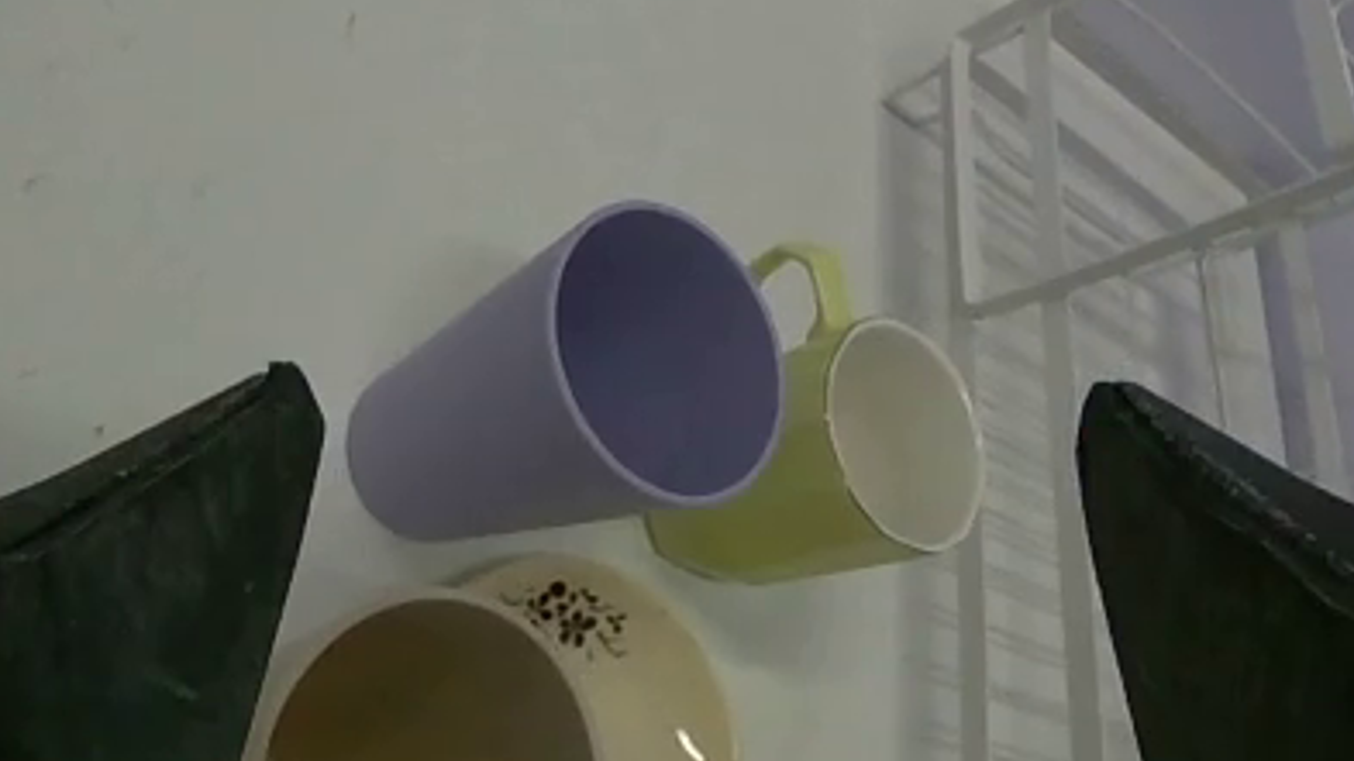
Which way, right or left in the image, would the mug @ column 914, row 459 be shoved if the lavender tumbler @ column 608, row 387 were pushed straight into it?
right

Which horizontal direction in the camera image points from the lavender tumbler @ column 608, row 387 toward the mug @ column 914, row 459: left or right?
right

